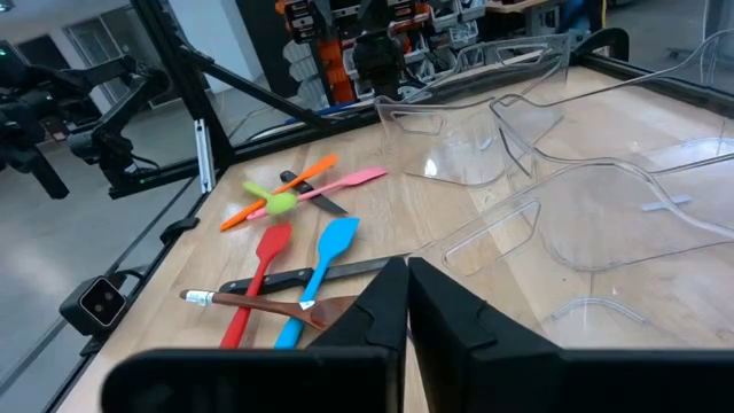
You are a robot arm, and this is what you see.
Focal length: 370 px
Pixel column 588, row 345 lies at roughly 242 millimeters from the camera.
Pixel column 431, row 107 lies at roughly 406 millimeters from the camera.
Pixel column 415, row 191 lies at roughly 478 millimeters from the camera.
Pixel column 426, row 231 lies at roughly 399 millimeters from the camera.
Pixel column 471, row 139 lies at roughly 414 millimeters from the camera.
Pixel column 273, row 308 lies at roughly 333 millimeters from the camera.
